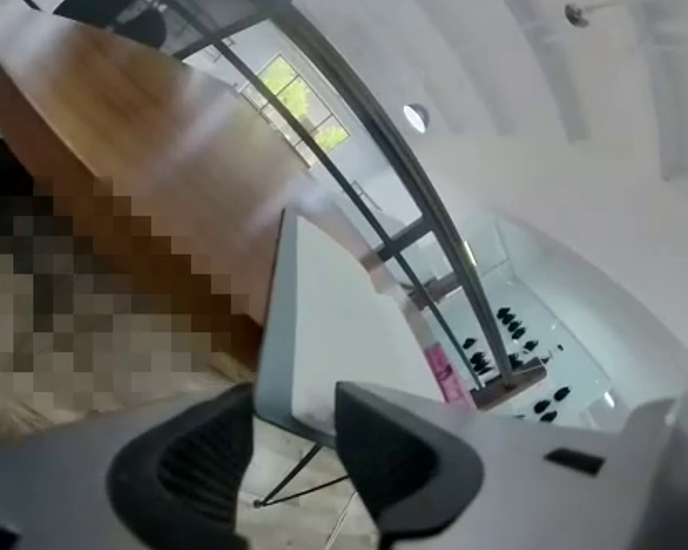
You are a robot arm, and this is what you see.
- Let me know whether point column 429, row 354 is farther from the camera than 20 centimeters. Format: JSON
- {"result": true}
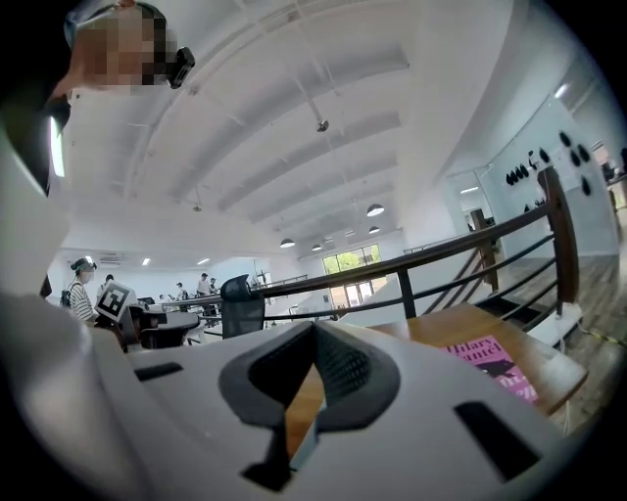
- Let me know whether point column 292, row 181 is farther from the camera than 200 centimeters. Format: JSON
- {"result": true}
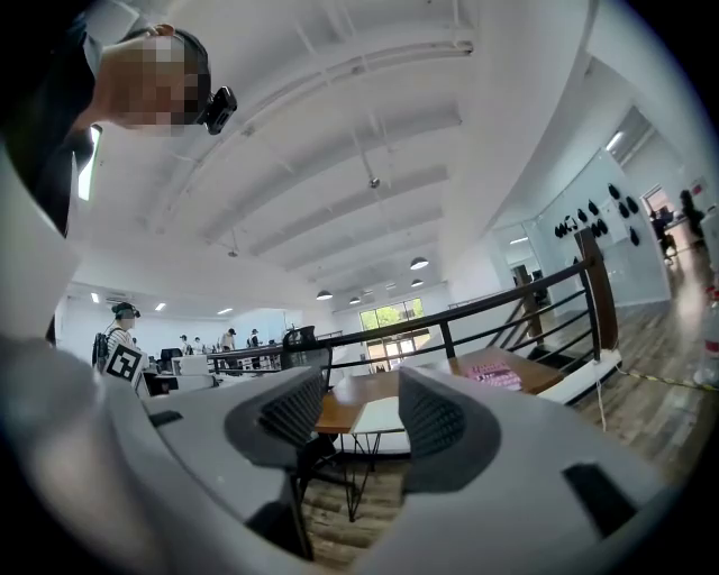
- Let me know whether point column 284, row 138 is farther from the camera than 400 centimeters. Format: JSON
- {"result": false}
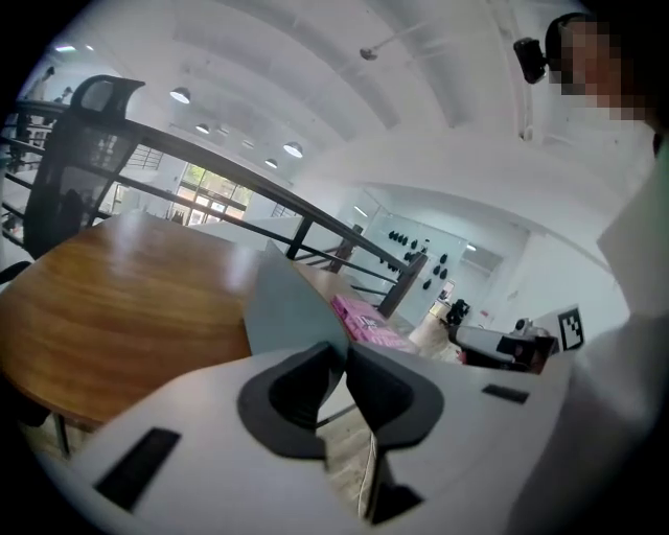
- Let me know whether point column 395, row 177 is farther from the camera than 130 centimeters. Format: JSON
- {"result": true}
